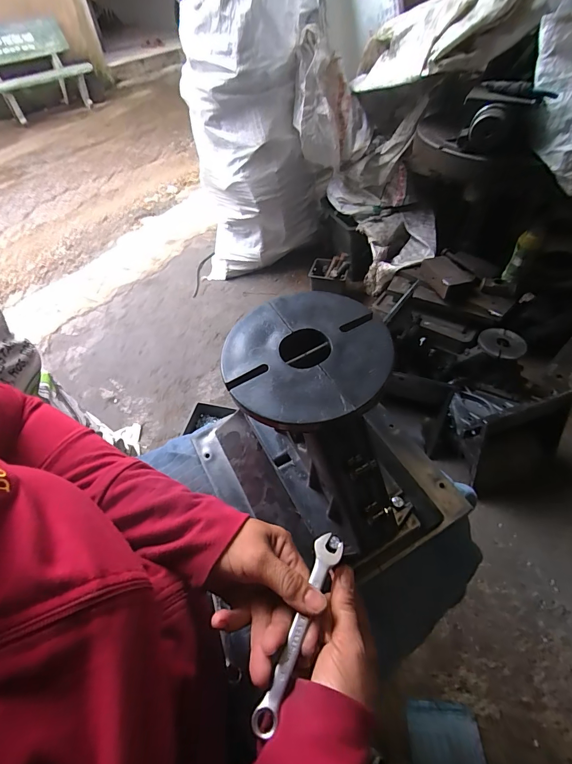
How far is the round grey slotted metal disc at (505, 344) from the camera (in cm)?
100.2
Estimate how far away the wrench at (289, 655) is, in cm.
27.5
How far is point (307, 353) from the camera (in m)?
0.245
